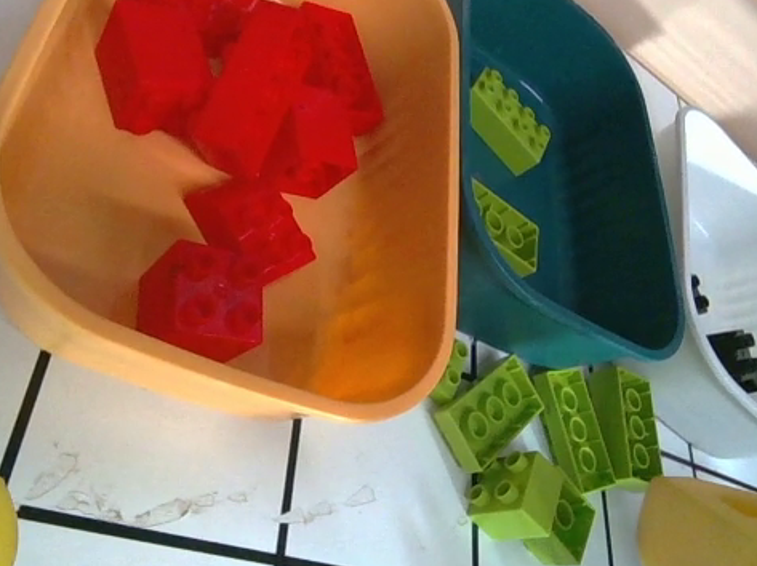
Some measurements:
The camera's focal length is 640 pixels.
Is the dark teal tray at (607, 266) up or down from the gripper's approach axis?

down

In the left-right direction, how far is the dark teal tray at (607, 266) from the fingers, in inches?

right: 6.8 in

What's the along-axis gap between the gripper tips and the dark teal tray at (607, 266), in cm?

around 27.5 cm

